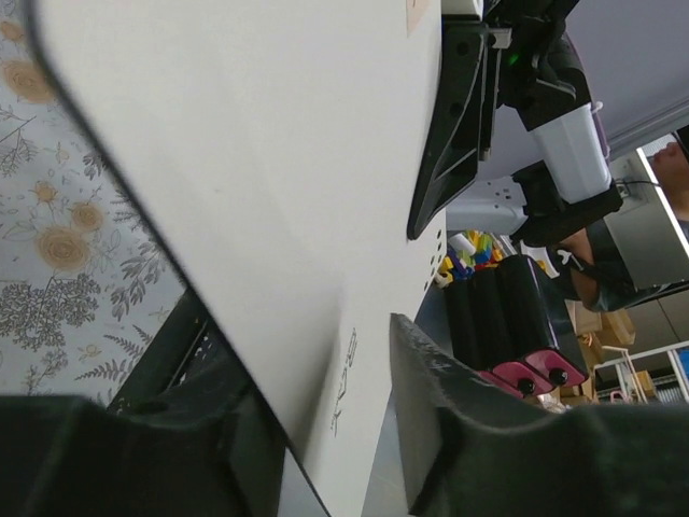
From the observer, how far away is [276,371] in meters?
0.106

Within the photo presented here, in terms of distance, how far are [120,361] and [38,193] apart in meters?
0.163

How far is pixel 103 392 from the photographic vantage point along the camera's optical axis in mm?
376

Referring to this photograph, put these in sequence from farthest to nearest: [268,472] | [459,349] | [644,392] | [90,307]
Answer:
[644,392] > [459,349] > [90,307] > [268,472]

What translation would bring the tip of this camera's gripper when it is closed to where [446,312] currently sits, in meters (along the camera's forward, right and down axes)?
(0.766, 0.202, 0.088)

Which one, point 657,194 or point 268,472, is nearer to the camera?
point 268,472

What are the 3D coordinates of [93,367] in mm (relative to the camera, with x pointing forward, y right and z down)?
(378, -206, 90)

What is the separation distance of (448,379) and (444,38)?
23.7 cm

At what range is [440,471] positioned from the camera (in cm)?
7.0

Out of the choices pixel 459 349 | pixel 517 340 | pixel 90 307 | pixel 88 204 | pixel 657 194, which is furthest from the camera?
pixel 657 194

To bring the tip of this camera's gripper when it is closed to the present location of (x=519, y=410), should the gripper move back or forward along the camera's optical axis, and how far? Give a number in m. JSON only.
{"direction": "back", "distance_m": 0.079}

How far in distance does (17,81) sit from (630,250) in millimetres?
1154

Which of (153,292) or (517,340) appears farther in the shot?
(517,340)

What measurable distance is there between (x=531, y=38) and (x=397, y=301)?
23.4cm

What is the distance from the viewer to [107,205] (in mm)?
448

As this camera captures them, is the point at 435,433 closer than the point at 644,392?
Yes

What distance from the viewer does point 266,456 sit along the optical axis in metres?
0.096

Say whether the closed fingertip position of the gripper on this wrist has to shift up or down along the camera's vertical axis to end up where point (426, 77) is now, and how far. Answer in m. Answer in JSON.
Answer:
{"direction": "up", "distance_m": 0.118}

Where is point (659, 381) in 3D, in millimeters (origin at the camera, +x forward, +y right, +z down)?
(3767, 2612, 1023)

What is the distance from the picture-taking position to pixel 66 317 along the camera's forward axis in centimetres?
37.8

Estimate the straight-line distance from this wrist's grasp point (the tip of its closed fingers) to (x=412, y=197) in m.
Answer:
0.145

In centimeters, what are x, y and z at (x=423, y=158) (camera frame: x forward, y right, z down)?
(27.8, 4.7, -6.0)

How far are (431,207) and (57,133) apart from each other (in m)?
0.370

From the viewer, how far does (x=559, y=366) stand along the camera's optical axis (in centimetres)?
78.1

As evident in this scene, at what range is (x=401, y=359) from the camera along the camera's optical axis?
4.72 inches

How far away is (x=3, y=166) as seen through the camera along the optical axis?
1.275 feet

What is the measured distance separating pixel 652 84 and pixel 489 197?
0.366 metres
